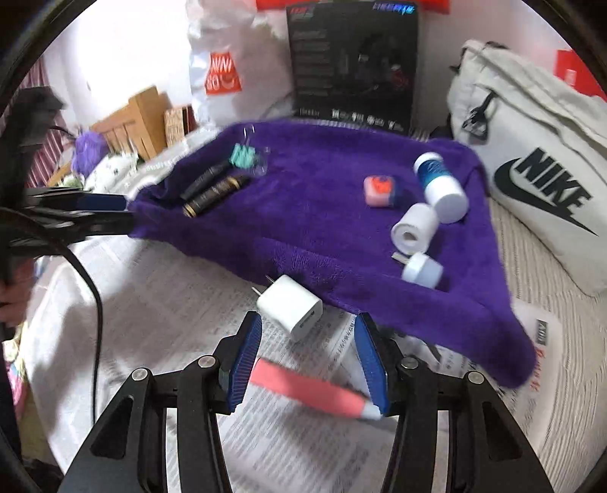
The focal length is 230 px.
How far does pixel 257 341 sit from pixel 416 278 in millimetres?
101

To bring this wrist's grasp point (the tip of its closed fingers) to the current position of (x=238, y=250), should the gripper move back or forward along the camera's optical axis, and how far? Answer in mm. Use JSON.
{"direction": "forward", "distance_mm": 20}

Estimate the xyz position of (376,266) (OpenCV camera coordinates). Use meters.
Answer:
(0.049, 0.006, 0.163)

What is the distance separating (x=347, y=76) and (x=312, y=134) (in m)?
0.136

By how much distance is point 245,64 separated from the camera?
265 millimetres

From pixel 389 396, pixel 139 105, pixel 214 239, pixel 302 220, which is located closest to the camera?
pixel 389 396

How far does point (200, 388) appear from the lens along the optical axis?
0.060m

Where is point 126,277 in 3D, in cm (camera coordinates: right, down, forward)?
(-18.1, 1.9, 18.0)

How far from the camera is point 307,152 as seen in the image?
0.277 meters

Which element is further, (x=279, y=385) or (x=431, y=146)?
(x=431, y=146)

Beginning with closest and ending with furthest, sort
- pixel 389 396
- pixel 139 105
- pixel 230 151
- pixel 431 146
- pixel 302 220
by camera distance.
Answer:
pixel 389 396 → pixel 302 220 → pixel 431 146 → pixel 230 151 → pixel 139 105

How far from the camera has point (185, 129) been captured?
0.638 m

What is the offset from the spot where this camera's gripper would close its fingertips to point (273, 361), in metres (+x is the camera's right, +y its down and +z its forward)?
(-0.022, 0.026, 0.002)

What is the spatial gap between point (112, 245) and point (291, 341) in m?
0.251

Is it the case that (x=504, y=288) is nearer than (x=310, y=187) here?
Yes

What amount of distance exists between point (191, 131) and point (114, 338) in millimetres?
775

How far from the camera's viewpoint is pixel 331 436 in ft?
0.330

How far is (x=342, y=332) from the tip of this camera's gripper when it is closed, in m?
0.025

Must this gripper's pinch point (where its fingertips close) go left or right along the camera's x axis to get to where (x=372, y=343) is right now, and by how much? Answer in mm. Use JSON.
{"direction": "right", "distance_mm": 25}

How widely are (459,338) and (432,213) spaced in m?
0.093

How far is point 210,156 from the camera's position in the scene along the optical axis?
10.50 inches

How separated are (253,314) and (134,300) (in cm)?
13.7

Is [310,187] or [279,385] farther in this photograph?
[310,187]

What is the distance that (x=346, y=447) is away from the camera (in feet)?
0.313

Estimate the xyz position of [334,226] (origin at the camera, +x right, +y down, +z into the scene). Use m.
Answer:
(0.021, -0.026, 0.191)

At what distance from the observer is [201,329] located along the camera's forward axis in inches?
5.77

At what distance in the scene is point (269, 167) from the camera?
0.262 meters
